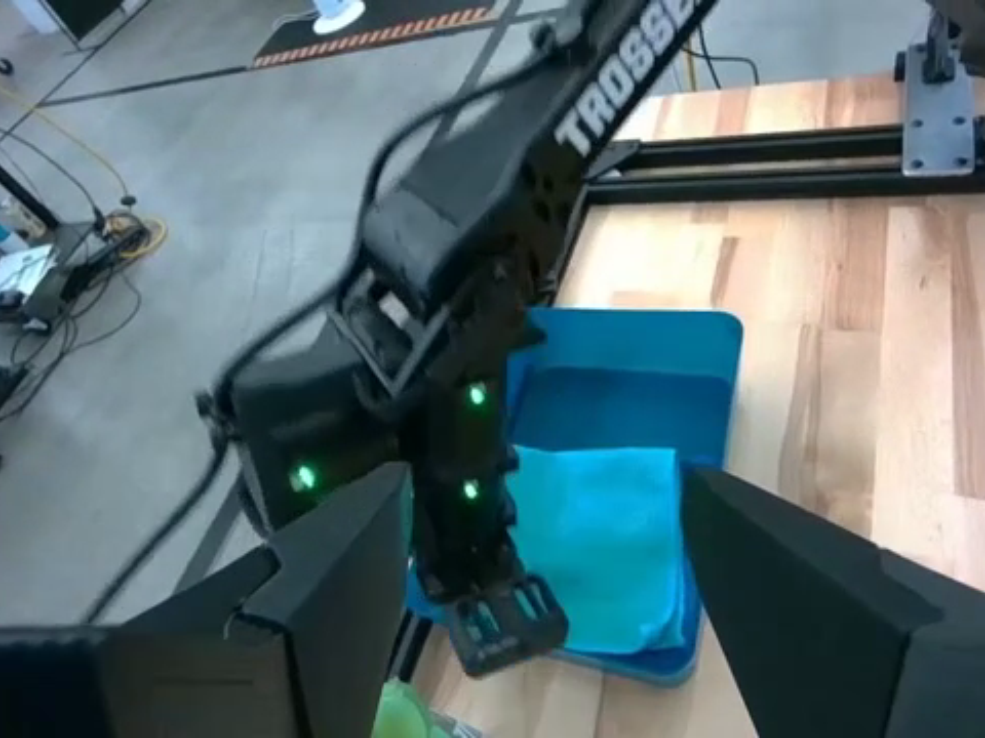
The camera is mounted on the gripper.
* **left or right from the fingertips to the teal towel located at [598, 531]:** Right
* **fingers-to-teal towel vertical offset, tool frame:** 8.0 inches down
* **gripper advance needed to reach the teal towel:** 11.8 inches
